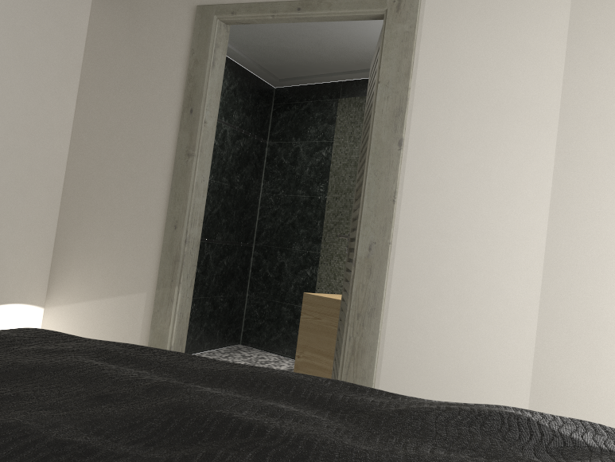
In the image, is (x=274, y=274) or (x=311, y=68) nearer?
(x=311, y=68)

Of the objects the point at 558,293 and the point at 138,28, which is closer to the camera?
the point at 558,293

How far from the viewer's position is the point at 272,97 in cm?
762

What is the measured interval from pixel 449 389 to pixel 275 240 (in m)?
4.15

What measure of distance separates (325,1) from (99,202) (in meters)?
1.95

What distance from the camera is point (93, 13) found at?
4.80 m

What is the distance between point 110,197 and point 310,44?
229cm

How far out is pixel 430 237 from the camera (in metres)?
3.48

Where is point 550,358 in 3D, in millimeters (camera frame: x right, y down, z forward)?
(1153, 606, 3229)

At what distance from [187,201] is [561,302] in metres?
2.23

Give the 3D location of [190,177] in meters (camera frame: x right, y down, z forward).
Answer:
(-0.69, -0.32, 4.24)

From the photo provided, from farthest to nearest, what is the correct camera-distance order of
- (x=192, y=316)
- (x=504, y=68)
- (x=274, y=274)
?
(x=274, y=274)
(x=192, y=316)
(x=504, y=68)

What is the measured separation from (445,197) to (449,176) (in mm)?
108

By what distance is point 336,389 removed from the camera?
5.90ft

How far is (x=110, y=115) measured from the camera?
15.2 ft

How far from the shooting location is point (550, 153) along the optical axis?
3295 millimetres

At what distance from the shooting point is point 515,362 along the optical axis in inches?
130

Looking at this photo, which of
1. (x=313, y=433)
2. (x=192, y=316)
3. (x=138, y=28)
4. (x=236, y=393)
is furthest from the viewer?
(x=192, y=316)

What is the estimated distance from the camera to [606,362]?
10.2ft

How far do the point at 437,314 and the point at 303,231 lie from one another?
3704mm

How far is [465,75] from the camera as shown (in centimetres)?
347

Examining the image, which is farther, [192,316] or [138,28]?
[192,316]

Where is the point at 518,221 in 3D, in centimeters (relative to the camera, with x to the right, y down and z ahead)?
(104, -4, 333)
